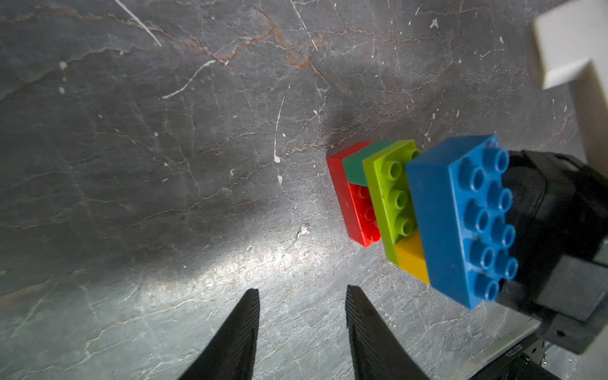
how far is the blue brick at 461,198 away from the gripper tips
7.7 centimetres
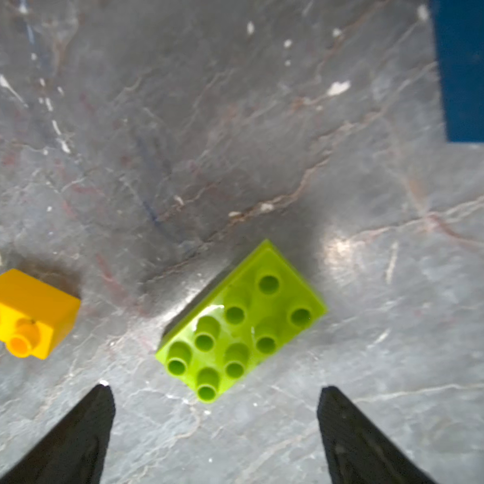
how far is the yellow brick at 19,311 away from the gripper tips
7.9 centimetres
